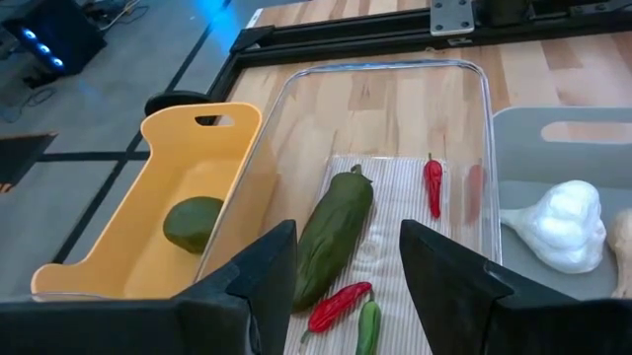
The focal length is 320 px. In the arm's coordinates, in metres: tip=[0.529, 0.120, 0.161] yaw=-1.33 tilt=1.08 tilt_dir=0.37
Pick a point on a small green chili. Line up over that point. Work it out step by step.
Small green chili: pixel (367, 325)
Where the gripper would land: (386, 349)
Offset right in the image ≈ -0.010 m
Offset up in the image ≈ 0.014 m
Image right, in the arm's axes = (cos(yaw), sin(yaw)) = (cos(-1.33), sin(-1.33)) = (0.238, -0.971)
Image up, in the arm's axes = (-sin(yaw), cos(yaw)) = (0.971, 0.238)
Move = offset right * image right + offset up * image up = -0.010 * (0.238, -0.971) + 0.014 * (0.971, 0.238) = (0.011, 0.013) m
Goal = tip + move = (0.529, 0.120) + (0.011, 0.013) = (0.540, 0.133) m
Length of the move = sqrt(0.011^2 + 0.013^2) = 0.017 m
Lined up before the move (within 0.02 m)? 0.017 < 0.02, so yes
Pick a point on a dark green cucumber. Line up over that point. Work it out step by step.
Dark green cucumber: pixel (336, 237)
Where the gripper would land: (386, 349)
Offset right in the image ≈ -0.027 m
Offset up in the image ≈ 0.076 m
Image right, in the arm's axes = (cos(yaw), sin(yaw)) = (cos(-1.33), sin(-1.33)) = (0.238, -0.971)
Image up, in the arm's axes = (-sin(yaw), cos(yaw)) = (0.971, 0.238)
Move = offset right * image right + offset up * image up = -0.027 * (0.238, -0.971) + 0.076 * (0.971, 0.238) = (0.067, 0.044) m
Goal = tip + move = (0.529, 0.120) + (0.067, 0.044) = (0.596, 0.164) m
Length of the move = sqrt(0.067^2 + 0.044^2) = 0.080 m
Lined up before the move (within 0.02 m)? 0.080 >= 0.02, so no
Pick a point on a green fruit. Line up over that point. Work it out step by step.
Green fruit: pixel (193, 222)
Where the gripper would land: (386, 349)
Offset right in the image ≈ -0.152 m
Offset up in the image ≈ 0.101 m
Image right, in the arm's axes = (cos(yaw), sin(yaw)) = (cos(-1.33), sin(-1.33)) = (0.238, -0.971)
Image up, in the arm's axes = (-sin(yaw), cos(yaw)) = (0.971, 0.238)
Move = offset right * image right + offset up * image up = -0.152 * (0.238, -0.971) + 0.101 * (0.971, 0.238) = (0.062, 0.172) m
Goal = tip + move = (0.529, 0.120) + (0.062, 0.172) = (0.591, 0.292) m
Length of the move = sqrt(0.062^2 + 0.172^2) = 0.183 m
Lined up before the move (within 0.02 m)? 0.183 >= 0.02, so no
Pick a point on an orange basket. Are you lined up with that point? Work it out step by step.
Orange basket: pixel (169, 128)
Where the gripper would land: (386, 349)
Offset right in the image ≈ -0.194 m
Offset up in the image ≈ 0.207 m
Image right, in the arm's axes = (cos(yaw), sin(yaw)) = (cos(-1.33), sin(-1.33)) = (0.238, -0.971)
Image up, in the arm's axes = (-sin(yaw), cos(yaw)) = (0.971, 0.238)
Move = offset right * image right + offset up * image up = -0.194 * (0.238, -0.971) + 0.207 * (0.971, 0.238) = (0.155, 0.238) m
Goal = tip + move = (0.529, 0.120) + (0.155, 0.238) = (0.684, 0.358) m
Length of the move = sqrt(0.155^2 + 0.238^2) = 0.284 m
Lined up (within 0.02 m)? 0.284 >= 0.02, so no
